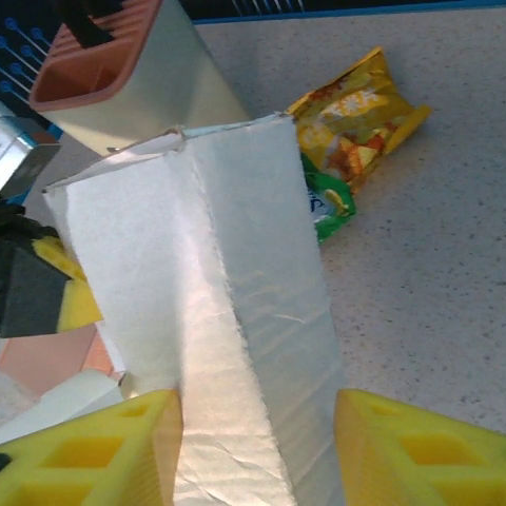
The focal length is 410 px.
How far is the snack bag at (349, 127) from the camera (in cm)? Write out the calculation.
Physical span ~ 10.7 cm
Endpoints: (310, 159), (396, 89)
Apparent span = sqrt((396 - 310)**2 + (159 - 89)**2) = 111 px
Distance = focal length * physical span / apparent span = 410 * 10.7 / 111 = 39.5 cm
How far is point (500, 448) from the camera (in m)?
0.063
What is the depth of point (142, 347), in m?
0.096
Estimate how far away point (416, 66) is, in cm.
43.7
